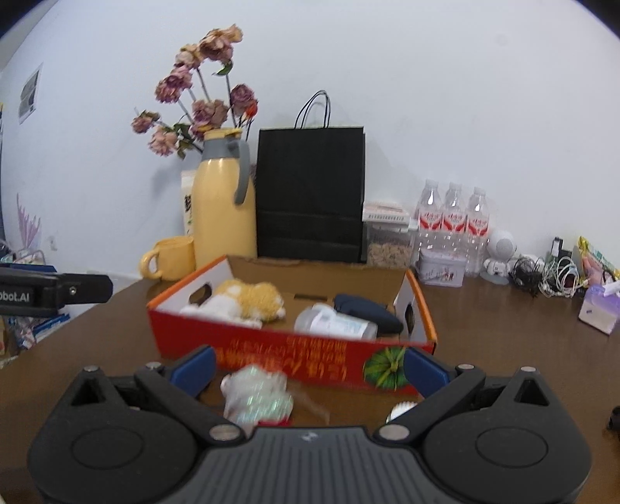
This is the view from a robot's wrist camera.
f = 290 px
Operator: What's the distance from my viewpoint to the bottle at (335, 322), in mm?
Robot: 302 millimetres
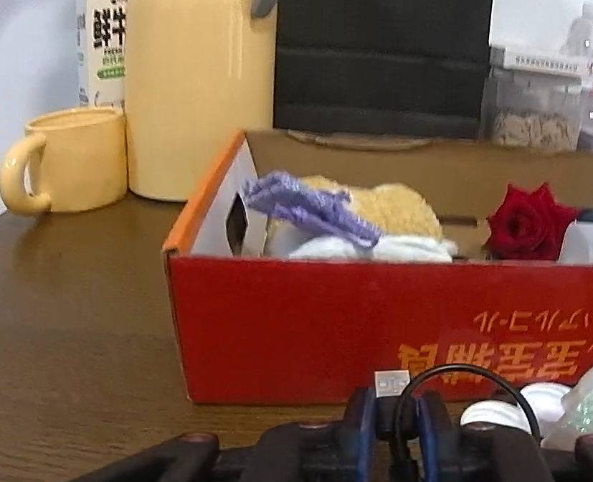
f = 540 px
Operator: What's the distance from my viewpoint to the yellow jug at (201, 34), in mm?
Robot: 411 millimetres
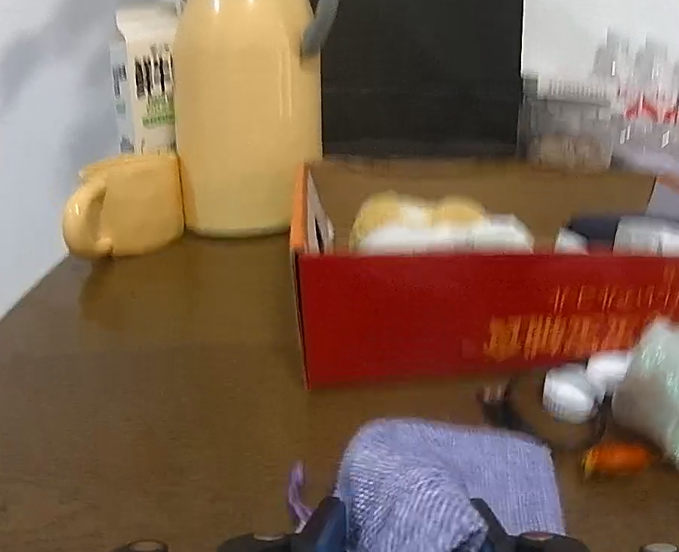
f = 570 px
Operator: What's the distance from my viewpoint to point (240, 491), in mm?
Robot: 209 millimetres
